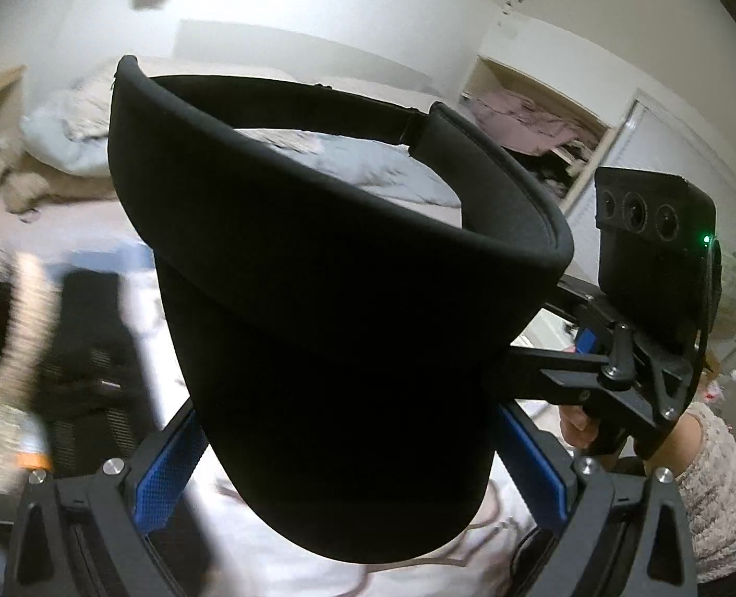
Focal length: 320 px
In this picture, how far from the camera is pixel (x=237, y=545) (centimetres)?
25.2 cm

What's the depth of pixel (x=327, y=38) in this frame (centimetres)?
92.4 cm

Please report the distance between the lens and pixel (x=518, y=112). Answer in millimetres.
1273 mm

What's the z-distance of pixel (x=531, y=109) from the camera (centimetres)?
126.6 cm

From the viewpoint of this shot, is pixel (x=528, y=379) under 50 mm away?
no

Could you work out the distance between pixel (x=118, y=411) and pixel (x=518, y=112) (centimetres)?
180.3 cm

